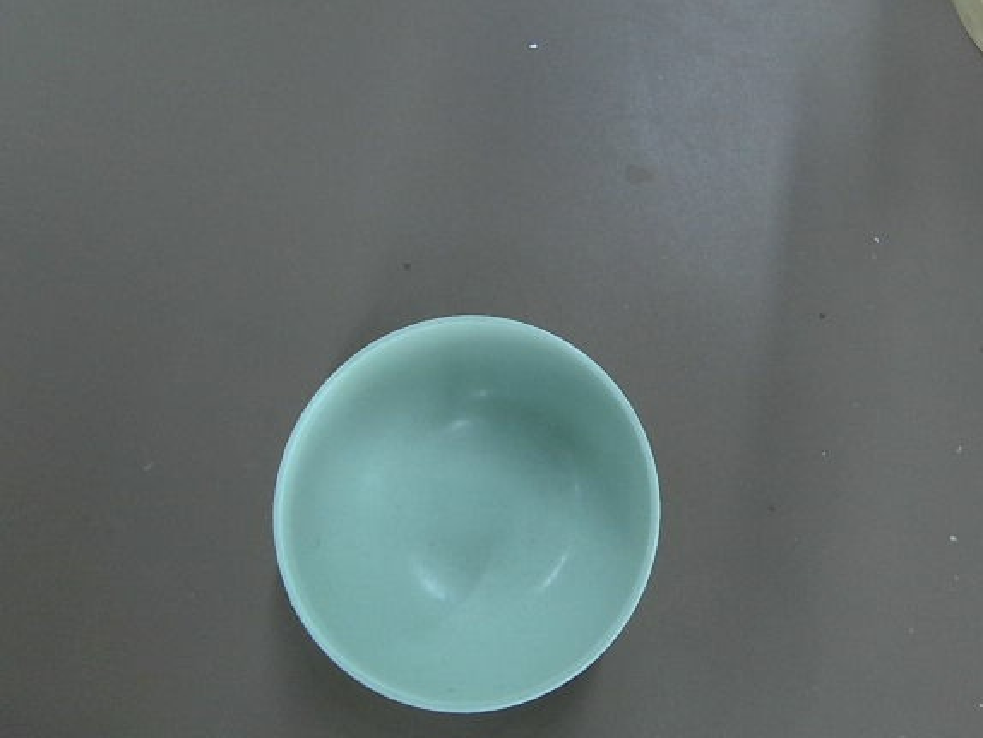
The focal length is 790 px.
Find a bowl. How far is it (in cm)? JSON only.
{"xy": [466, 493], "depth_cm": 32.7}
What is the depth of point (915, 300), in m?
0.348
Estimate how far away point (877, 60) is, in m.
0.373
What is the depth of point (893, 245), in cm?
35.4
